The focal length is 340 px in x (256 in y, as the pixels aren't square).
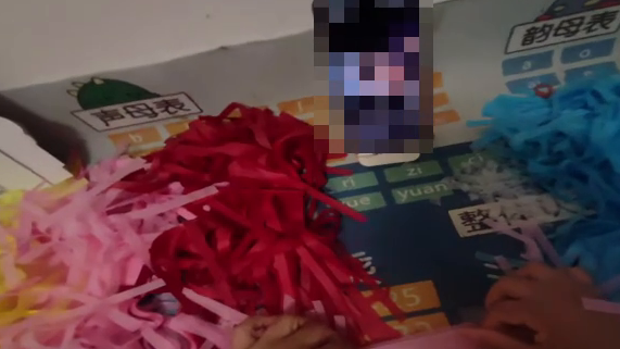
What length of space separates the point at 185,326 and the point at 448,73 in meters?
0.449

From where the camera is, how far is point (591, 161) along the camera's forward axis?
29.7 cm

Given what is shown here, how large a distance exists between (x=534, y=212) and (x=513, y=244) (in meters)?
0.048

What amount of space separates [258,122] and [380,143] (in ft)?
0.449

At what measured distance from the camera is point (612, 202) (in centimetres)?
27.8

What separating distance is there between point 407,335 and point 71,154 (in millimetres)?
473

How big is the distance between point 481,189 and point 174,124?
0.367 meters

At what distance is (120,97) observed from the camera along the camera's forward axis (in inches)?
16.37

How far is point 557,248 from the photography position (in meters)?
0.267

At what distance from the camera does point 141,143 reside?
0.470 meters

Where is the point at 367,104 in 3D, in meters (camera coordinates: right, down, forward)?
(0.070, -0.105, 0.419)

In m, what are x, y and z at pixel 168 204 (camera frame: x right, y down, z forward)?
(-0.135, 0.041, 0.351)

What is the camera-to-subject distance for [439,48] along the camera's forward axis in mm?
404

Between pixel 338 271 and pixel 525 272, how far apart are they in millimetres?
158

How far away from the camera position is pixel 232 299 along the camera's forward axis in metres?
0.292

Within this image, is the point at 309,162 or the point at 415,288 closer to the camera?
the point at 415,288

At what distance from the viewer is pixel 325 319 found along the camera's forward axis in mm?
268

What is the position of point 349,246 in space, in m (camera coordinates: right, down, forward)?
(0.039, 0.091, 0.318)

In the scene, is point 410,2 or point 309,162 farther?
point 309,162

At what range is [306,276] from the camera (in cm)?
29.4
